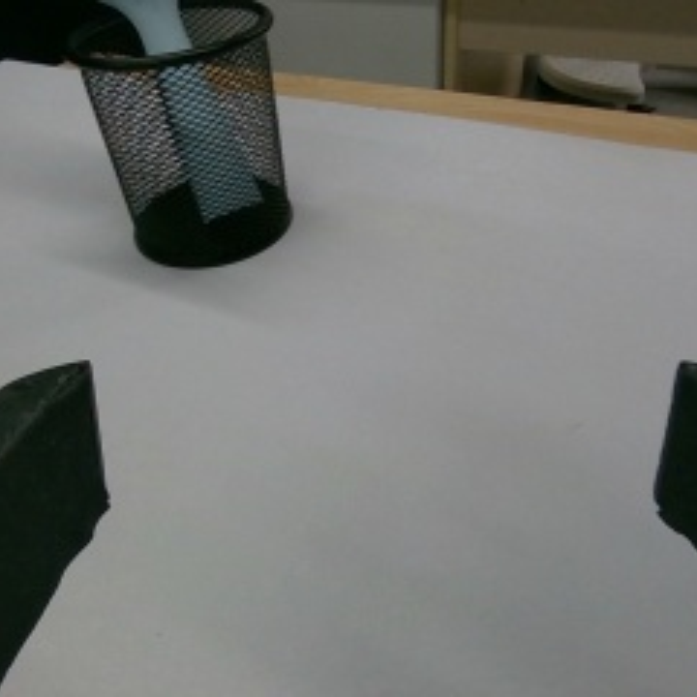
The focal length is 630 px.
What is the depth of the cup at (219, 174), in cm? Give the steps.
Real size ≈ 9.6 cm
Edge pixels: (177, 50), (247, 257)
Size in the image = √((247 − 177)² + (257 − 50)²) = 219 px
Depth = focal length × real size ÷ size in the image = 630 × 9.6 ÷ 219 = 27.6 cm
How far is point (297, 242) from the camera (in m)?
0.311
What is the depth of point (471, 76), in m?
1.545
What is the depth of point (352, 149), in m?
0.384
